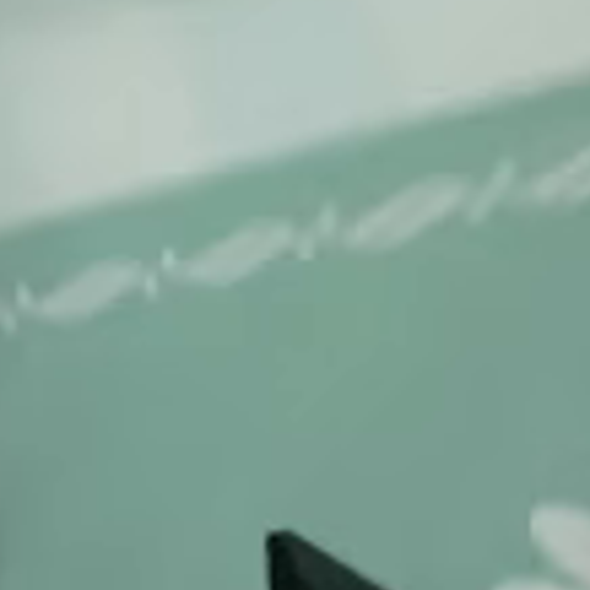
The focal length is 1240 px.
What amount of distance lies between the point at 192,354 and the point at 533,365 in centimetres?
7.5

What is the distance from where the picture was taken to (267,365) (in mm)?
285

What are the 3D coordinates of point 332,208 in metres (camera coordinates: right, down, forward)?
(0.008, -0.019, 0.272)

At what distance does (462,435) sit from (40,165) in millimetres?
113

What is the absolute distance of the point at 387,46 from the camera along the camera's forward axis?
26.3 centimetres

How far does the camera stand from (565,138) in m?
0.259

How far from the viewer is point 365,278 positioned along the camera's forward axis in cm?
27.6

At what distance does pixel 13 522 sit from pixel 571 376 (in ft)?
0.458

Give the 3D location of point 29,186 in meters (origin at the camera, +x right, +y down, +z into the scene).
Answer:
(-0.061, -0.025, 0.284)

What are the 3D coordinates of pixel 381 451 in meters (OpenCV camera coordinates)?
(0.019, 0.035, 0.285)

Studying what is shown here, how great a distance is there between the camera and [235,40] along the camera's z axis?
0.267 m

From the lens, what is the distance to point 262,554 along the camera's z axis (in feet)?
0.986

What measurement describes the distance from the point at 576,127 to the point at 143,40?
3.59 inches

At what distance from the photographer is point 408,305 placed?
0.276m

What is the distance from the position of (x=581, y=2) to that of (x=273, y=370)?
10.0cm

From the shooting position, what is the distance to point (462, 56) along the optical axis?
0.857 ft

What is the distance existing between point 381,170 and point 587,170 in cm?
4.1

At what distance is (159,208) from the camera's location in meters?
0.280
